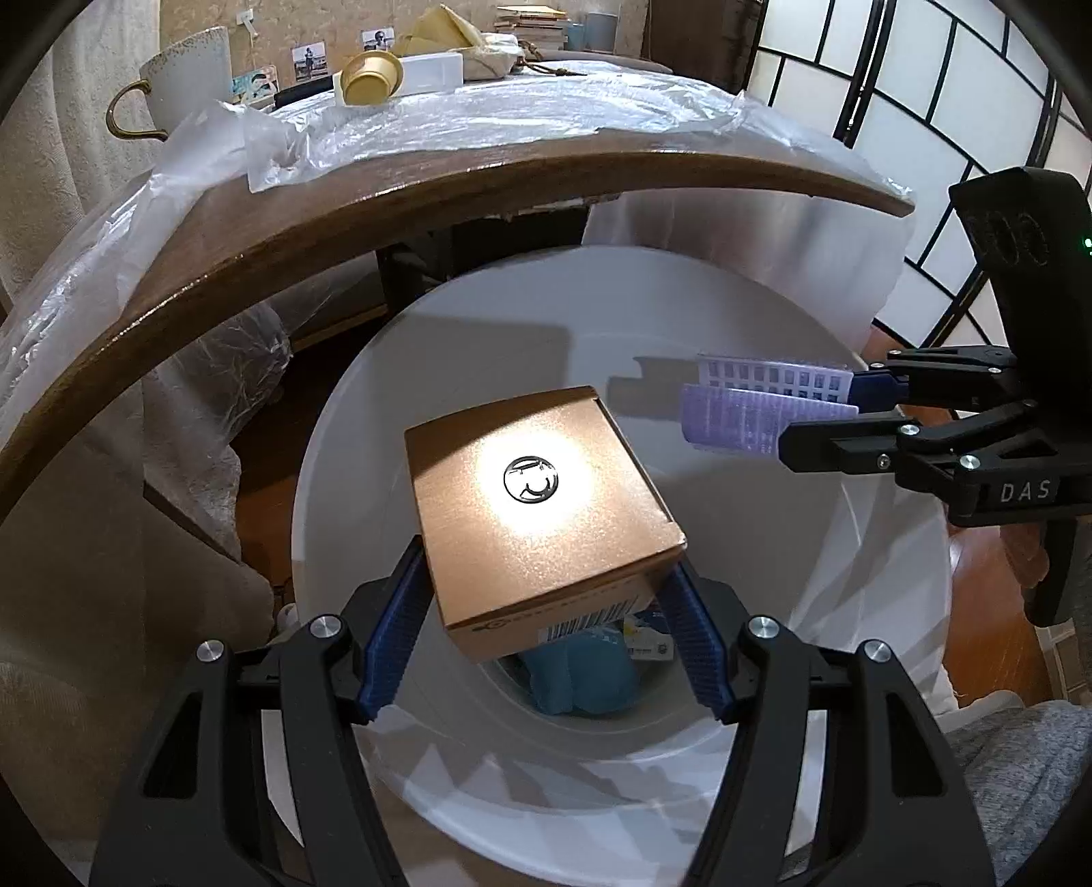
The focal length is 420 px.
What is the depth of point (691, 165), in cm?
11.7
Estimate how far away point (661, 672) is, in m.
0.30
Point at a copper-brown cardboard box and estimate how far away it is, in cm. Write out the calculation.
Position in the image: (547, 528)
Edge pixels: (425, 551), (650, 481)
Apparent span = √((650 - 425)² + (551 - 481)²) = 236 px
Actual span ≈ 6.1 cm
Depth = focal length × actual span / apparent span = 420 × 6.1 / 236 = 10.9 cm
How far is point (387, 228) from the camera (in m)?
0.09
